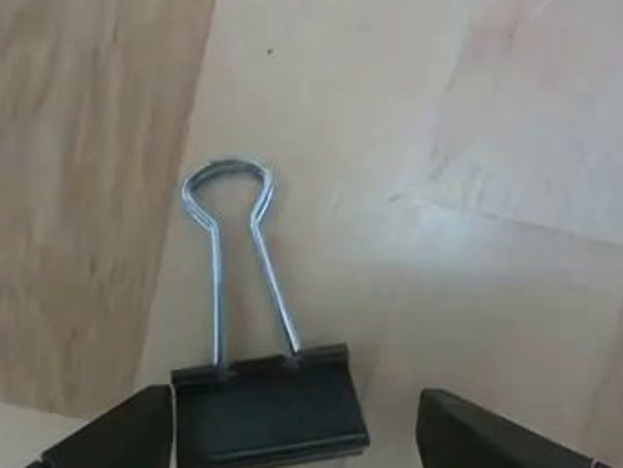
lateral gap to the black binder clip seen at (x=268, y=410)	Left 0.2 inches
